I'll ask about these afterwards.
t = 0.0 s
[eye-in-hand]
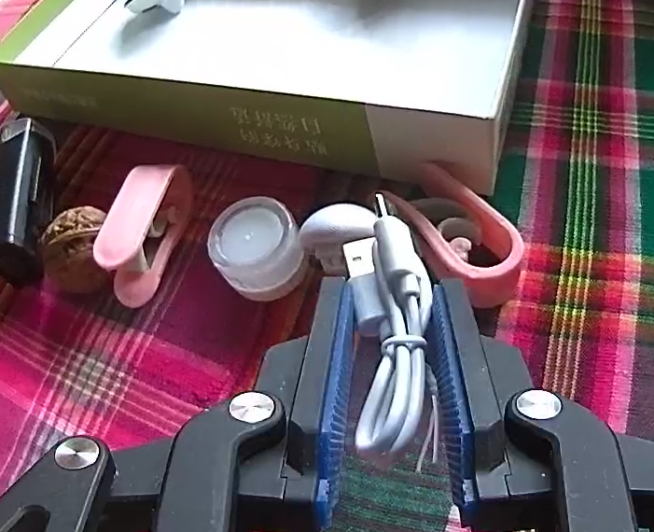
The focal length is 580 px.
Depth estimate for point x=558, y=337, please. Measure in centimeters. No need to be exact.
15 centimetres.

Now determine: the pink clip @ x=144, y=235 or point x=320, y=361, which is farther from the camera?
The pink clip @ x=144, y=235.

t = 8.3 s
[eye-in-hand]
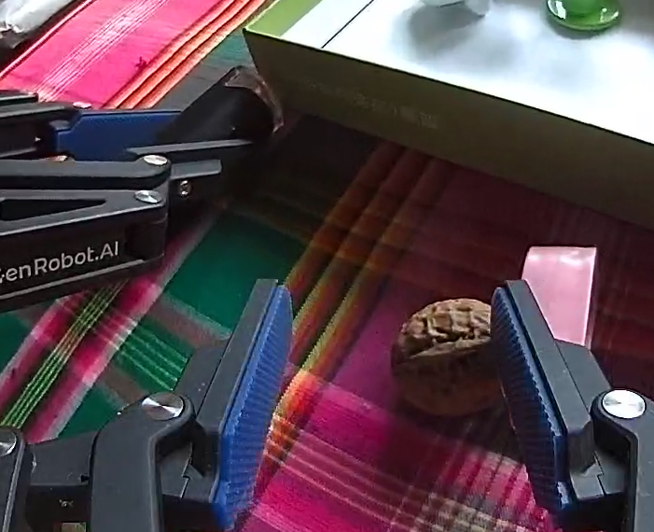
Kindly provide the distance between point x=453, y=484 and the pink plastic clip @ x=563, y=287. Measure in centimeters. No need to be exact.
6 centimetres.

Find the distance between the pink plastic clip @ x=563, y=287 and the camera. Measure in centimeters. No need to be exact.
13 centimetres.

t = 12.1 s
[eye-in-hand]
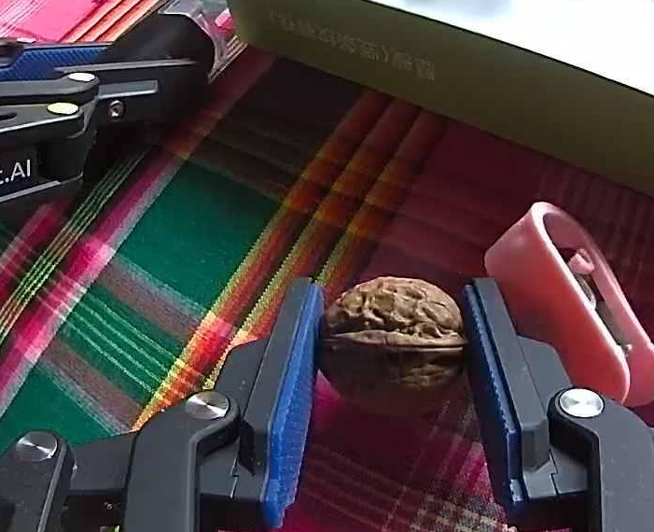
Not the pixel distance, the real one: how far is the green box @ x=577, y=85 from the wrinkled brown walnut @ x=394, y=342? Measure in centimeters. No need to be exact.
8 centimetres.

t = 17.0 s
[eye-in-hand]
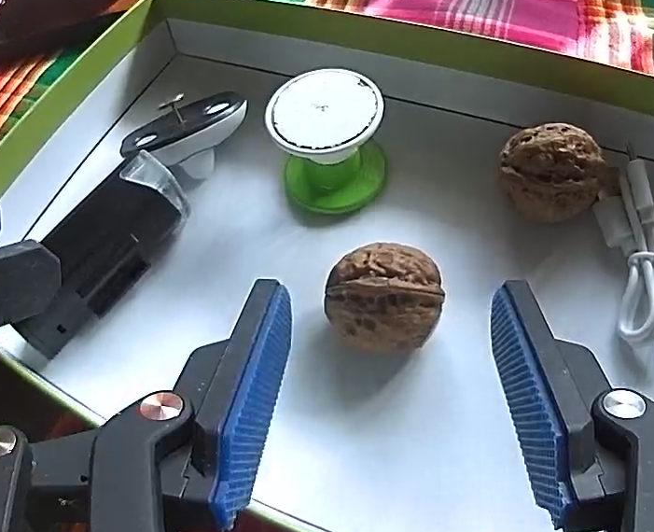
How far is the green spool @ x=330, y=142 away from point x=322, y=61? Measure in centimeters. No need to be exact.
6 centimetres.

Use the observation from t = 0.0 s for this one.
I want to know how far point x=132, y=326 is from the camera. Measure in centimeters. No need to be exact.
18 centimetres.

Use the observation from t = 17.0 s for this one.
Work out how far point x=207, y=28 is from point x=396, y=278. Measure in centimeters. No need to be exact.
14 centimetres.

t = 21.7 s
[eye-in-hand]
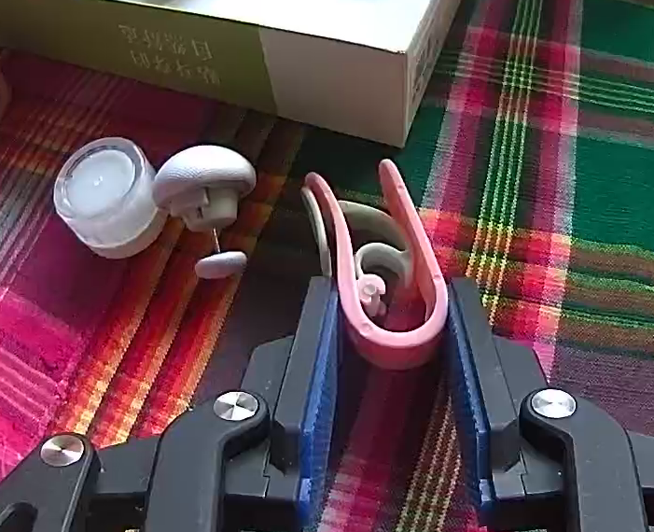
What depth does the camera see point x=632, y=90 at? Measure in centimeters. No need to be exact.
16 centimetres.

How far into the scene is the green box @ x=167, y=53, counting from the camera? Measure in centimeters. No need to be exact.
15 centimetres.

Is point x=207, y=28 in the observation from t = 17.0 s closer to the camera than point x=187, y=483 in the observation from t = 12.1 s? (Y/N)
N.

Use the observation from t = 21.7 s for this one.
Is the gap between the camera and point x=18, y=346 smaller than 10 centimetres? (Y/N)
N.

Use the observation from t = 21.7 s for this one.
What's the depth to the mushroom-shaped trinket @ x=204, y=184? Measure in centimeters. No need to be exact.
13 centimetres.

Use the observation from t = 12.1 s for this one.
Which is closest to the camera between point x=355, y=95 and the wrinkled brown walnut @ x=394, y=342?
The wrinkled brown walnut @ x=394, y=342.

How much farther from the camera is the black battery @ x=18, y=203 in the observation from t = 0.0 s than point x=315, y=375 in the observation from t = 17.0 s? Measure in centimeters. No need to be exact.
4 centimetres.

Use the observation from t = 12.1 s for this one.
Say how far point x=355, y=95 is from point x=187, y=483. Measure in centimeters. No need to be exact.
14 centimetres.

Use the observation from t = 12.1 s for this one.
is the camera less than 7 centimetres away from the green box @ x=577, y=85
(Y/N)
N.

